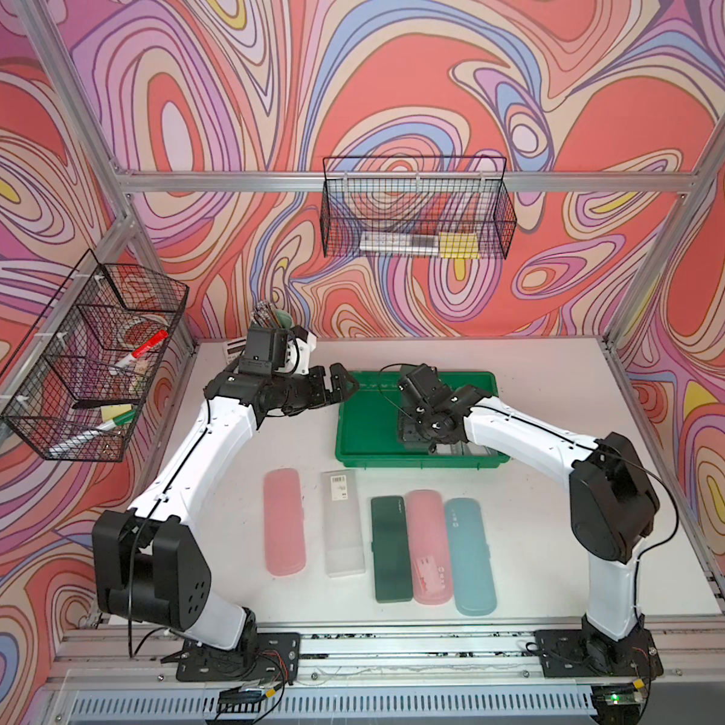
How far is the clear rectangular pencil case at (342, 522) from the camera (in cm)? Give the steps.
Edge pixels: (338, 468), (347, 576)
Actual size ≈ 21.3 cm
Size in pixels = √((347 - 338)² + (576 - 468)²) = 108 px
Focal length ≈ 440 px
Distance from the camera = focal length · actual size / size in pixels = 440 · 21.3 / 108 = 86.8 cm
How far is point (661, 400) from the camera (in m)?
1.060
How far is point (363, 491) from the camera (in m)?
0.948
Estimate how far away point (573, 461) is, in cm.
52.1
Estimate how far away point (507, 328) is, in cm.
124.4
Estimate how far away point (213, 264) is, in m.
1.087
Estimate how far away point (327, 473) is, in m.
0.964
